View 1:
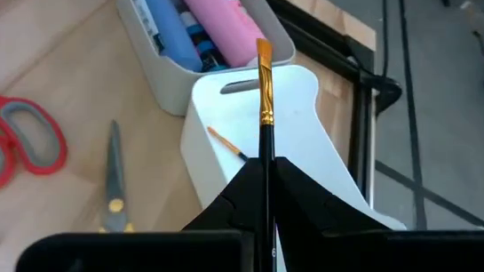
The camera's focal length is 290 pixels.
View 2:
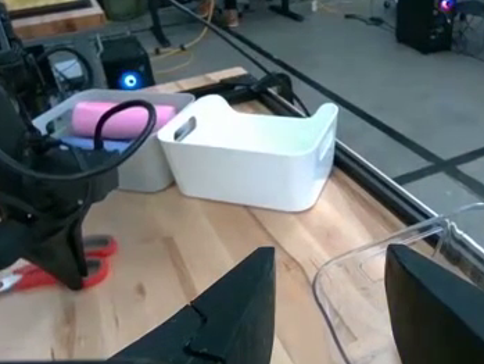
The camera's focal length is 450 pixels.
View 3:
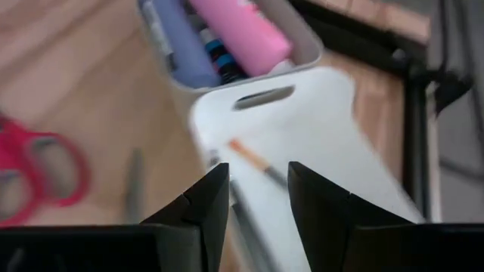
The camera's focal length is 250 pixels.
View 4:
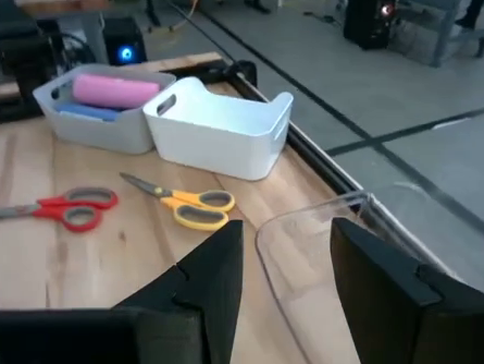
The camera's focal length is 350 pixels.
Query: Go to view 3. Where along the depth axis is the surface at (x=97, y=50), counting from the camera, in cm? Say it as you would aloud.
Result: Twenty-eight centimetres
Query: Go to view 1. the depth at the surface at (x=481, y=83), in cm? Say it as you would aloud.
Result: Two hundred sixty-seven centimetres
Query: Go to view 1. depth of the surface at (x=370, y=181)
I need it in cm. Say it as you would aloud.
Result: Thirty-five centimetres
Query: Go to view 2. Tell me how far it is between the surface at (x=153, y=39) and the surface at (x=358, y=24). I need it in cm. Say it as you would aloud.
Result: One hundred ninety-three centimetres
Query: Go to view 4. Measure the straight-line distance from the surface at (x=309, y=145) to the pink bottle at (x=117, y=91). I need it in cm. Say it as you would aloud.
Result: Thirty-three centimetres
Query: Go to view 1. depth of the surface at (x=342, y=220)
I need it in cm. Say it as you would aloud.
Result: Six centimetres
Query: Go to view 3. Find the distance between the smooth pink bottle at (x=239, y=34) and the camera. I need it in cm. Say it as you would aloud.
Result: Twenty-four centimetres
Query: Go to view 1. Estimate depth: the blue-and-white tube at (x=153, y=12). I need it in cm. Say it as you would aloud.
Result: Twenty-nine centimetres
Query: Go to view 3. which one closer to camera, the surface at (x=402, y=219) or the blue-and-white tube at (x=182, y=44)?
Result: The surface at (x=402, y=219)
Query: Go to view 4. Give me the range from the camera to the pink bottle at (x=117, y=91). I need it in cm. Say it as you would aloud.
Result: Sixty centimetres
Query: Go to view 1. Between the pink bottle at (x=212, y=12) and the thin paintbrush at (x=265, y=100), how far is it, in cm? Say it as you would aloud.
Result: Twenty-two centimetres
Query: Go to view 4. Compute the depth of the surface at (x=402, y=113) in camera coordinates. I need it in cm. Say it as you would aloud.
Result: Two hundred thirty-four centimetres
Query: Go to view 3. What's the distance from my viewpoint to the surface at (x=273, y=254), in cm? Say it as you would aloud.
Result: Twenty-one centimetres
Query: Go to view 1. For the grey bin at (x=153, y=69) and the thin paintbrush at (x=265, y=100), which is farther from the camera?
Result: The grey bin
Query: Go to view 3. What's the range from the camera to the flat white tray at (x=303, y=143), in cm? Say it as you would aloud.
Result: Twenty-six centimetres
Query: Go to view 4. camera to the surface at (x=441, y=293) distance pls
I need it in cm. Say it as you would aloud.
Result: Six centimetres
